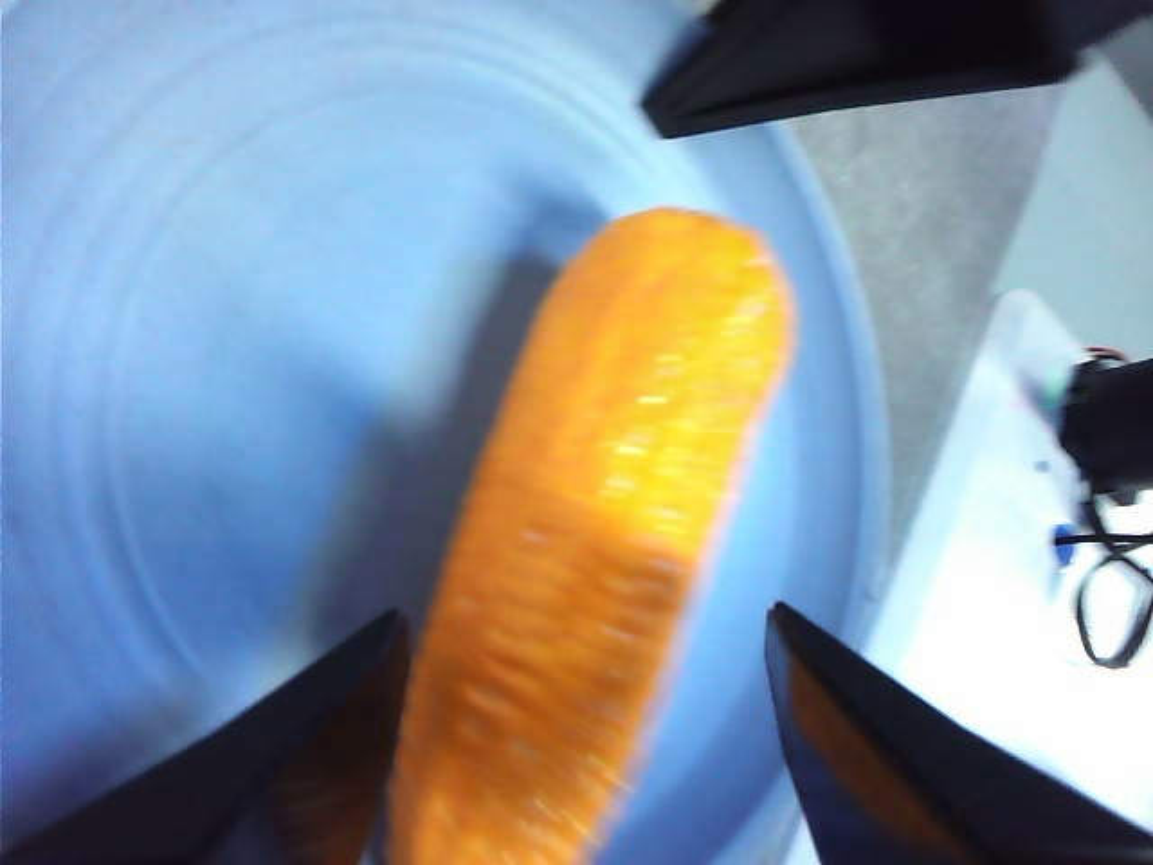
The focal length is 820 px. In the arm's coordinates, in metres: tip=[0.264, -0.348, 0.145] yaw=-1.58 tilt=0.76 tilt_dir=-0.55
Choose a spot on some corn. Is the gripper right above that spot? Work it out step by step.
Corn: at (604, 543)
Going straight down, the gripper lands at: (400, 649)
Gap right in the image: about 0.021 m
Gap up in the image: about 0.019 m
Image right, in the arm's axes = (cos(yaw), sin(yaw)) = (cos(-1.58), sin(-1.58)) = (-0.009, -1.000)
Image up, in the arm's axes = (-sin(yaw), cos(yaw)) = (1.000, -0.009)
Move = gap right * image right + gap up * image up = 0.021 * (-0.009, -1.000) + 0.019 * (1.000, -0.009) = (0.019, -0.021) m
New position = tip + move = (0.264, -0.348) + (0.019, -0.021) = (0.283, -0.369) m
Length of the move = sqrt(0.019^2 + (-0.021)^2) = 0.028 m
Lined up (within 0.02 m)? 0.028 >= 0.02, so no
